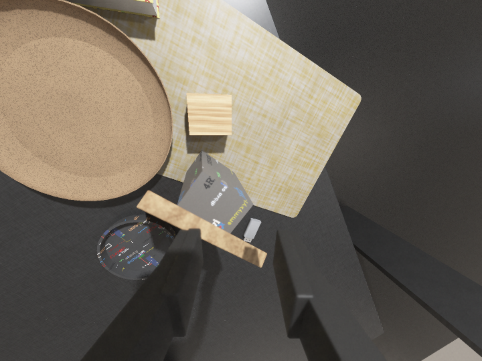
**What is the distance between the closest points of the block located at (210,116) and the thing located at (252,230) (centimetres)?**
14.7

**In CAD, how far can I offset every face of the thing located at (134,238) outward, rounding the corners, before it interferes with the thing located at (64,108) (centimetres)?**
3.8

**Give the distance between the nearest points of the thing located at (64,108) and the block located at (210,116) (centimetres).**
1.9

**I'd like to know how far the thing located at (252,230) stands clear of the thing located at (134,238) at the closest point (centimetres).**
10.9

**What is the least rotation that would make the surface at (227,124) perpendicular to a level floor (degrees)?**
90

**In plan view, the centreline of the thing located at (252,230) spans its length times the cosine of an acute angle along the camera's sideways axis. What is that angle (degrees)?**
68

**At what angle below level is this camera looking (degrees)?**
68

